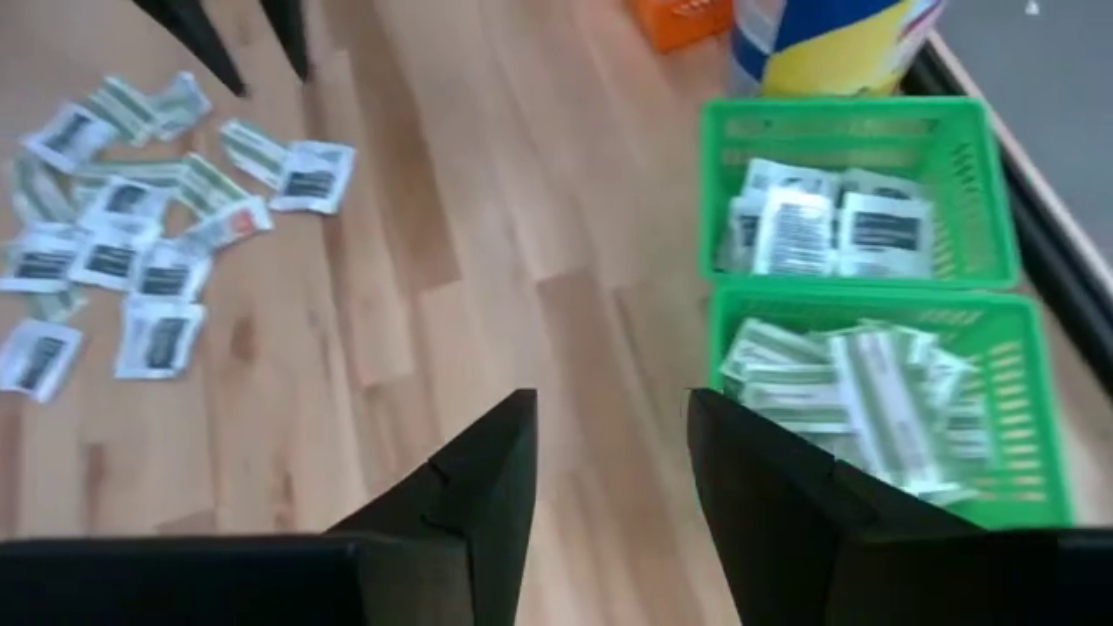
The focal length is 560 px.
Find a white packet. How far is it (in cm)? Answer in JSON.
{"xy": [40, 348], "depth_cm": 38.2}
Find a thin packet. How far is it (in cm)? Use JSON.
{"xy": [160, 322], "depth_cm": 37.9}
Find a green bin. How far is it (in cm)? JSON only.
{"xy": [910, 138], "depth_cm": 32.8}
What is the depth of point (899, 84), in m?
0.37
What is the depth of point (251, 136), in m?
0.42
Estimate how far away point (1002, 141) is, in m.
0.34
